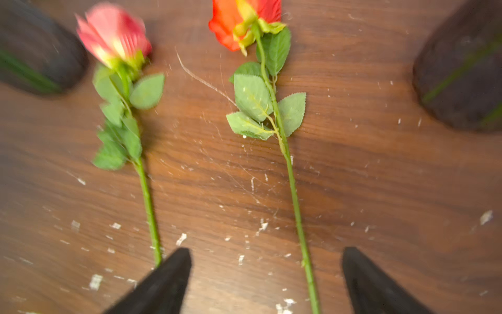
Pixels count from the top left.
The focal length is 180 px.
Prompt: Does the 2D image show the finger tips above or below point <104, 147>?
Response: below

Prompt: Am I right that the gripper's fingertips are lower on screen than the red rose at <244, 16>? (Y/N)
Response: Y

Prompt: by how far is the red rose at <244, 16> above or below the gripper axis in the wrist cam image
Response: up: 12.9cm

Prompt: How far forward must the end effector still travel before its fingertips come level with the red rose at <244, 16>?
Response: ~17.0cm

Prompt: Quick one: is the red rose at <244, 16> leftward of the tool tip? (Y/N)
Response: Y

